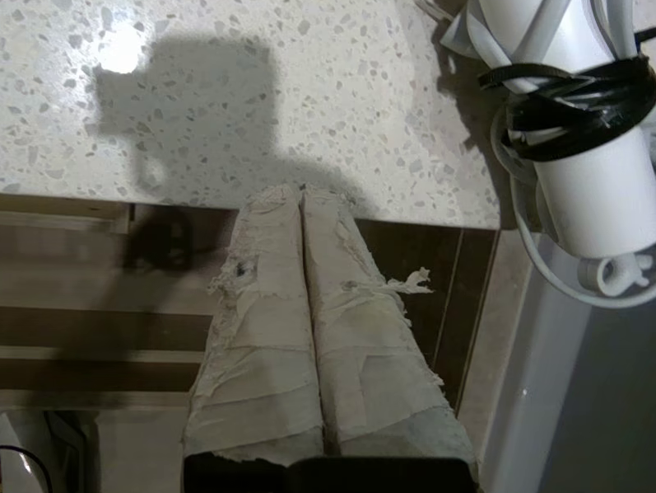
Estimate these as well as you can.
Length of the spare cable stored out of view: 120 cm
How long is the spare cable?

It's 120 cm long.

Seen from the camera, which is farther off, the point at (19, 17) or the point at (604, 196)?

the point at (604, 196)

What distance separates the point at (617, 42) from the camera (inches)?

about 7.5 inches

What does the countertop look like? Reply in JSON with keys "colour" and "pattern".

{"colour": "off-white", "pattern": "grey speckles"}

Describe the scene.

Two gripper fingers wrapped in worn, pale tape reach towards a speckled, light-coloured countertop, with a dark shadow cast across it. On the right is a white cylindrical appliance with a black cord wound around it. Below the counter are brown and beige striped surfaces.

Where along the depth axis is the point at (34, 431), counting from the camera (inches)?

about 31.8 inches

Compute the depth of the point at (529, 28) in camera coordinates. Give it in inches.

about 7.5 inches

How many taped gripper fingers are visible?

Two

